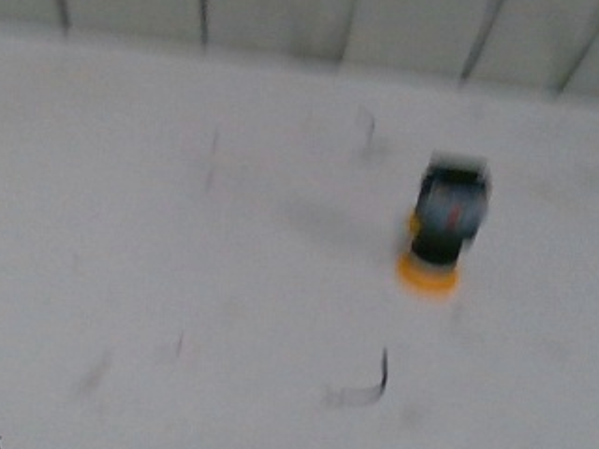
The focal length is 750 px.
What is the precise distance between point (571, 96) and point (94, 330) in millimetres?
479

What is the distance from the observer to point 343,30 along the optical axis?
0.649 meters

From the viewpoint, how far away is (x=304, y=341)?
0.416 m

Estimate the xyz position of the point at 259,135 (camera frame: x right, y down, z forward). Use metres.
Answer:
(-0.032, -0.066, 0.575)

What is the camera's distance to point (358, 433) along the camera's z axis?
1.222 ft

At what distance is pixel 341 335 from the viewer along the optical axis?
0.424m

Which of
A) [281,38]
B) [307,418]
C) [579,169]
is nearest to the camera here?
[307,418]

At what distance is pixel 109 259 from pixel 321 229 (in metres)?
0.140

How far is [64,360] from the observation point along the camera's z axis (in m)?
0.378

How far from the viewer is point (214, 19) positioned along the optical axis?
25.30 inches

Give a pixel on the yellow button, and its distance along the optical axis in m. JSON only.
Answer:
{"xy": [414, 225], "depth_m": 0.441}

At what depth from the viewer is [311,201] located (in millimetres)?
520

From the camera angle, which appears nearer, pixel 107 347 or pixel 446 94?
pixel 107 347

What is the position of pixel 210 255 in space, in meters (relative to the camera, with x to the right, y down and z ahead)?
(-0.056, 0.020, 0.462)

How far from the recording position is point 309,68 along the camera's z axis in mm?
668

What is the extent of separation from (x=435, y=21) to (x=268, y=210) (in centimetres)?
23.8

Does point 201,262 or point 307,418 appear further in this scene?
point 201,262

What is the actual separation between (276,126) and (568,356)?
27.4cm
